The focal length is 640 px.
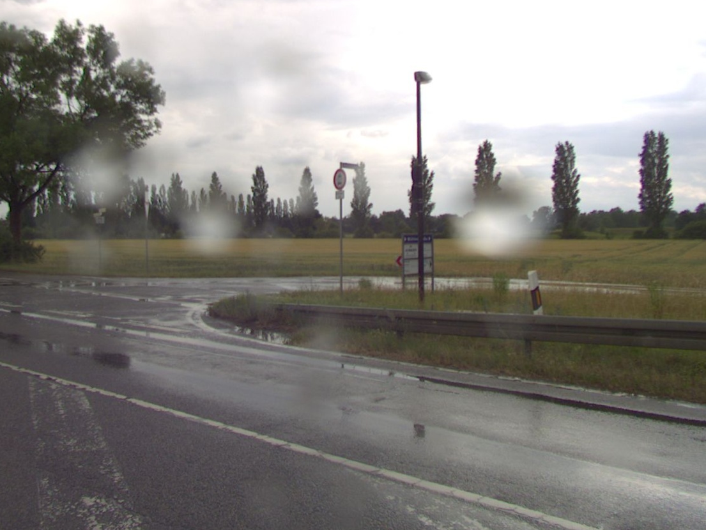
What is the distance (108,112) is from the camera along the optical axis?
30.8 m

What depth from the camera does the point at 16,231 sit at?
32.1 metres

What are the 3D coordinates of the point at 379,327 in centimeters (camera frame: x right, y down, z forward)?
(38, 91, 984)

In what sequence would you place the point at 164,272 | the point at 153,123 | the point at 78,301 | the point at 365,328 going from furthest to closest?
the point at 153,123 → the point at 164,272 → the point at 78,301 → the point at 365,328

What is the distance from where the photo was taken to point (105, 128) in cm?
3401

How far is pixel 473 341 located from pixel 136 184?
25.3 m

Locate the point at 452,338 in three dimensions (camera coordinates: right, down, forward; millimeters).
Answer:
(1401, 1020, 9581)

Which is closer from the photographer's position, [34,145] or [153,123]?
[34,145]

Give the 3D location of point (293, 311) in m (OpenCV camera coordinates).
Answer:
(-1.04, 0.78, 10.99)

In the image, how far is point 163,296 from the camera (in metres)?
17.5

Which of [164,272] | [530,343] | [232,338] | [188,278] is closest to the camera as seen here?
[530,343]

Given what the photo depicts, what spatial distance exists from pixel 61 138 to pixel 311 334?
22.6 m

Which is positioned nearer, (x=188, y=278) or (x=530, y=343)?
(x=530, y=343)

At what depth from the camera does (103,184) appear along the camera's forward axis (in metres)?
29.7

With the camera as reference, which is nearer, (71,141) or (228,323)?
(228,323)

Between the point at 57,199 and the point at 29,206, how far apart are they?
716 centimetres

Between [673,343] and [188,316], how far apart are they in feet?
28.6

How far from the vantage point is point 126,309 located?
13.8 metres

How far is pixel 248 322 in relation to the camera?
39.0 feet

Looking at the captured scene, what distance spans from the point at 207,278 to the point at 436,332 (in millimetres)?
18872

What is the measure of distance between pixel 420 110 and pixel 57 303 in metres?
9.75

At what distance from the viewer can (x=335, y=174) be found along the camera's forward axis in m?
17.7

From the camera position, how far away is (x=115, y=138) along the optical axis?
31740 mm
